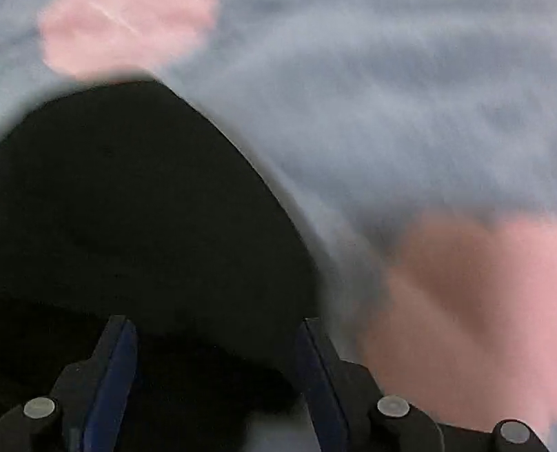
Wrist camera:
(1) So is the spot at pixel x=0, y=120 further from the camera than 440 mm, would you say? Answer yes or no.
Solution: no
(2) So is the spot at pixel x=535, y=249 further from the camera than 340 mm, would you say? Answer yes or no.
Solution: no
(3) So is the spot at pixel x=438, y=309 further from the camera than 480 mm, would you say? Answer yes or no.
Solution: no
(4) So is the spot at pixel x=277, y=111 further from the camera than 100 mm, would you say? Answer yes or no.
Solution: yes
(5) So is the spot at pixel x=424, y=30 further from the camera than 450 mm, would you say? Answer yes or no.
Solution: no
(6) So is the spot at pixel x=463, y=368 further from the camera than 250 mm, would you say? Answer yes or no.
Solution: no
